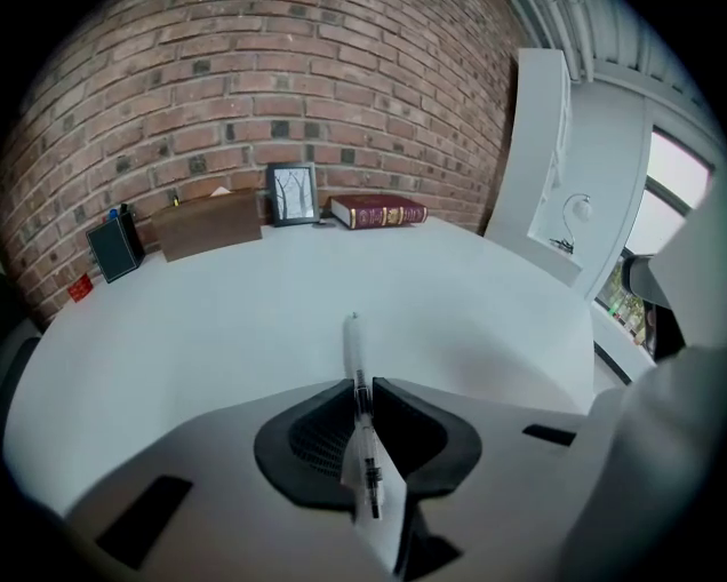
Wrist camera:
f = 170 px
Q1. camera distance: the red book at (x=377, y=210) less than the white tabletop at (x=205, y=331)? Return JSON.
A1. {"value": false}

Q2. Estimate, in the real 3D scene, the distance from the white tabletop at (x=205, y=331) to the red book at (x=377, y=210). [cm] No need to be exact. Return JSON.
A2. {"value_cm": 38}

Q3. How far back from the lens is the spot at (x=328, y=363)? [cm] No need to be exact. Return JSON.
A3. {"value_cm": 13}

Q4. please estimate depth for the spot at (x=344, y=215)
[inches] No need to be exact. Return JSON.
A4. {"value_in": 15}

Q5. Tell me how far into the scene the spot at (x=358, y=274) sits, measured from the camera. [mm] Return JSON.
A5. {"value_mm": 240}

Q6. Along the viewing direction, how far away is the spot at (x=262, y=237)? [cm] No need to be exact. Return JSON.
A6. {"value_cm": 31}

